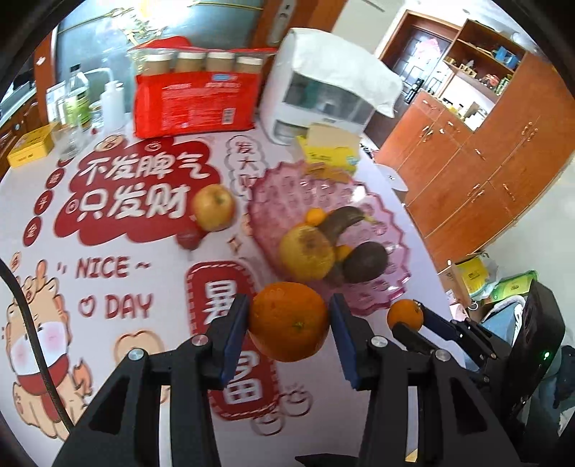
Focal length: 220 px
**How far away from the viewer does the point at (353, 413) sit, in mm?**
About 232mm from the camera.

**Range to the point at (446, 118), in mm?**
1255mm, roughly.

**Which is farther away in this picture, the point at (116, 295) or the point at (443, 247)?**
The point at (443, 247), by depth.

**Is the point at (315, 144) or is the point at (214, 334) the farther one from the camera?**
The point at (315, 144) is more distant.

**Work out how far the point at (261, 420) is from the camera's viewpoint. Answer in mm.**
Looks like 201mm.

**Measure the straight-line distance from the point at (116, 295) to the point at (353, 413). Answer in mm.**
Roughly 360mm in a straight line.

